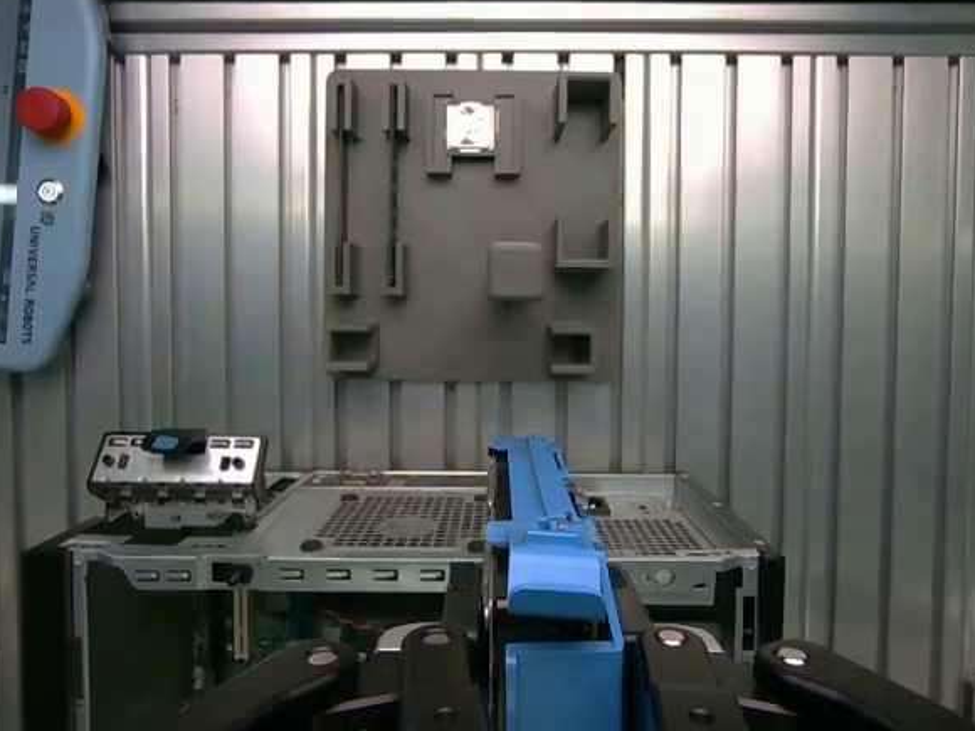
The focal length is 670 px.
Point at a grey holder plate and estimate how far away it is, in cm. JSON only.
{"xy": [476, 227], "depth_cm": 46.7}
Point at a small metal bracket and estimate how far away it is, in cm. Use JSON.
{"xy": [175, 469], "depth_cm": 34.8}
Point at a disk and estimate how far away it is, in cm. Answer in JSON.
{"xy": [543, 538], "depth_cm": 13.8}
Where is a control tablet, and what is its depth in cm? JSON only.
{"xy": [14, 145], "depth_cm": 44.1}
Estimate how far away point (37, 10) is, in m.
0.437
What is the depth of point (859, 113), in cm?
47.2
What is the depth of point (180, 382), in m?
0.482
